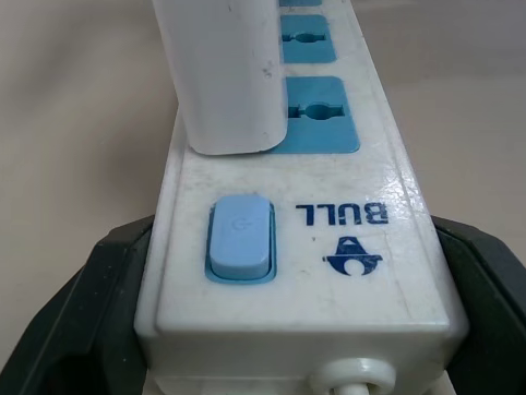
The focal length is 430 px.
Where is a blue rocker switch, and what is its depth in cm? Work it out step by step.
Pixel: (241, 238)
Edges: (207, 238), (275, 238)
Apparent size = 275 - 207 = 68 px
Real size ≈ 1.3 cm
Distance = focal length × real size / apparent size = 430 × 1.3 / 68 = 8.2 cm
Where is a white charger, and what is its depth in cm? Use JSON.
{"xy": [216, 37], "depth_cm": 8.0}
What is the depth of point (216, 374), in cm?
8.3
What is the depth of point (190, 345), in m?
0.075
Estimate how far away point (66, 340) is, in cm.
6.2
